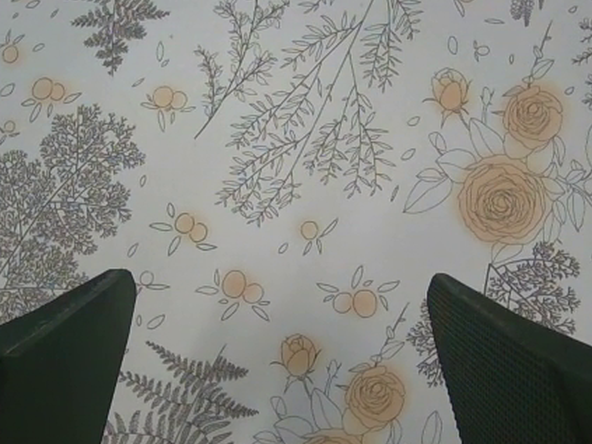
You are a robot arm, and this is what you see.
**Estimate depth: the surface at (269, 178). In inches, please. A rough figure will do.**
10 inches

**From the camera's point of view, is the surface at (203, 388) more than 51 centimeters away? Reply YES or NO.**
NO

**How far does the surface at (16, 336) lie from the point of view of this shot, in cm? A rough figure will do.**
9 centimeters

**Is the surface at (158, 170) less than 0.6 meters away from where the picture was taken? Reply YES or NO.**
YES

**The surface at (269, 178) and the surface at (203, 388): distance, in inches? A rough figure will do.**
4 inches

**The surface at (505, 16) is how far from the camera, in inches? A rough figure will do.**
10 inches

